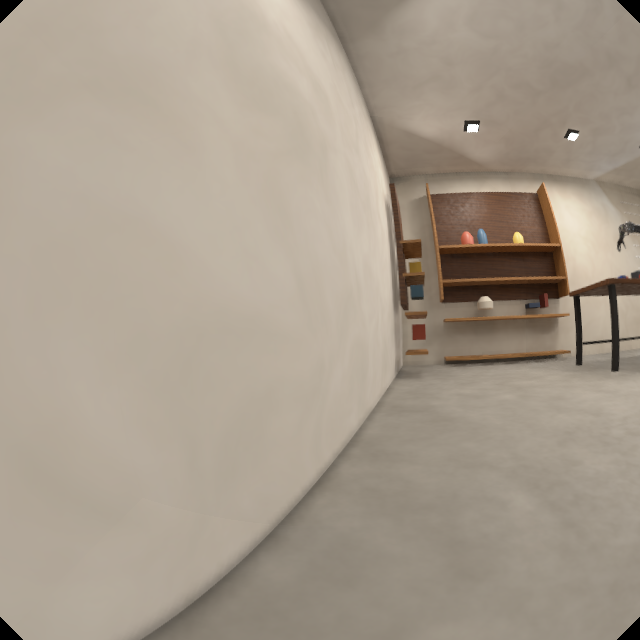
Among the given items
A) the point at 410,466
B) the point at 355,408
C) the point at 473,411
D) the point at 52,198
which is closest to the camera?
the point at 52,198

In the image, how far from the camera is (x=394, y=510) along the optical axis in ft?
1.472

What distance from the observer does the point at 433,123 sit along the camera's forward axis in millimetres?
2401

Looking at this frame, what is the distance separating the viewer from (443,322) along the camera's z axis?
3327mm

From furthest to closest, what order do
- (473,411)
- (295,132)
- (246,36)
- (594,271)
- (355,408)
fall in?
(594,271) → (473,411) → (355,408) → (295,132) → (246,36)

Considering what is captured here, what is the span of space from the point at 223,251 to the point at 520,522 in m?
0.723

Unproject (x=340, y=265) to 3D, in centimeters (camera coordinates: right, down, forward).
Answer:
(6.8, -18.2, 86.1)

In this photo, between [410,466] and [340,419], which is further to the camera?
[340,419]

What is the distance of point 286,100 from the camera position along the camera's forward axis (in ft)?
1.675

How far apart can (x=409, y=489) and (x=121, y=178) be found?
2.555ft

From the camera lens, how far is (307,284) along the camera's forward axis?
605 mm

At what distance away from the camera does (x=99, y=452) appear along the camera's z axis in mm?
156

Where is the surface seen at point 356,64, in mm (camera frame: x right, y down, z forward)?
(354, -2475, 1671)

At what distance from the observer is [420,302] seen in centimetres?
350.9

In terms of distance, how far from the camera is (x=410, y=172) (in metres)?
3.553

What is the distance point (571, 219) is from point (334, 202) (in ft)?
14.667

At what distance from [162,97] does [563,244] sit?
4694mm

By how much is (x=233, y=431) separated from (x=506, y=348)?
12.469 ft

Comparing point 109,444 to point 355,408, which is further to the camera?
point 355,408

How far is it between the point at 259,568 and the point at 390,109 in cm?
358.7

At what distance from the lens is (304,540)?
0.365 m

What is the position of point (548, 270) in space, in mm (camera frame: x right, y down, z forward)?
(3307, -716, 2745)

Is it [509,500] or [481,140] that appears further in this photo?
[481,140]
